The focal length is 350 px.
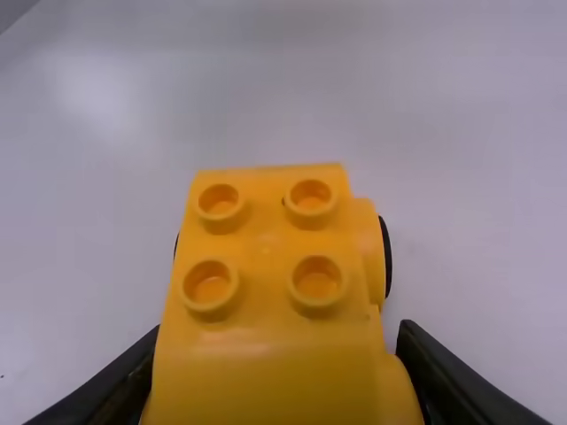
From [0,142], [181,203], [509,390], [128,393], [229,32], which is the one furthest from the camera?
[229,32]

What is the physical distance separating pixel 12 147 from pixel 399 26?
22.9cm

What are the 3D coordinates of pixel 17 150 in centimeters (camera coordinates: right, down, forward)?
(-13.2, -3.2, 16.9)

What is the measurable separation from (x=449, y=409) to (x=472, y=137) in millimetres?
125

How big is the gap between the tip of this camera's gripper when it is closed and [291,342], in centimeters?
4.6

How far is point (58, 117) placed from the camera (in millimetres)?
186

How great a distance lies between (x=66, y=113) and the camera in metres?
0.19

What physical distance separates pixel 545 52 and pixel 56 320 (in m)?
0.26

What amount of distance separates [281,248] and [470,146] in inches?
4.83

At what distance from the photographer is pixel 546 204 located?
12.8 centimetres

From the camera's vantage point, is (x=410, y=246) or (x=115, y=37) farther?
(x=115, y=37)

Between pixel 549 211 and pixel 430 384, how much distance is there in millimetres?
96

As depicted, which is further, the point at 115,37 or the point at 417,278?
the point at 115,37

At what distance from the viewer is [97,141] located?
172 millimetres

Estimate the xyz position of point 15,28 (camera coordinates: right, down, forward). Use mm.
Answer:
(-199, -139, 255)

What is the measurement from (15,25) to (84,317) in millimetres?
264

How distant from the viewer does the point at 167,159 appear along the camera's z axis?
0.16 m

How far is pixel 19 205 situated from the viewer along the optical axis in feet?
0.48

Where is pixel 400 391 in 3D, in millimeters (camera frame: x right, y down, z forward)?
(22, 34, 66)

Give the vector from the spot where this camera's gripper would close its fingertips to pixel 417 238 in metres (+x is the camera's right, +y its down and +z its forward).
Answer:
(0.047, -0.027, 0.028)

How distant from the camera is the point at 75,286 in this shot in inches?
4.84

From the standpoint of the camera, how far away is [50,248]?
13.3cm

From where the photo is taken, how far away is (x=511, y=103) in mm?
164

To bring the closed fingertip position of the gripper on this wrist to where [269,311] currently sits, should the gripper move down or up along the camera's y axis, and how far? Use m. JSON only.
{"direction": "up", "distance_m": 0.020}

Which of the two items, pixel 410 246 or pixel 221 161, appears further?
pixel 221 161

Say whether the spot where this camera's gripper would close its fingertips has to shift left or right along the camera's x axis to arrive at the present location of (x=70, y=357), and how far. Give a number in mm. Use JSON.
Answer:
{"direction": "left", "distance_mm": 68}

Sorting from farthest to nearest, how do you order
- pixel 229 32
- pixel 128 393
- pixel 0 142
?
pixel 229 32 → pixel 0 142 → pixel 128 393
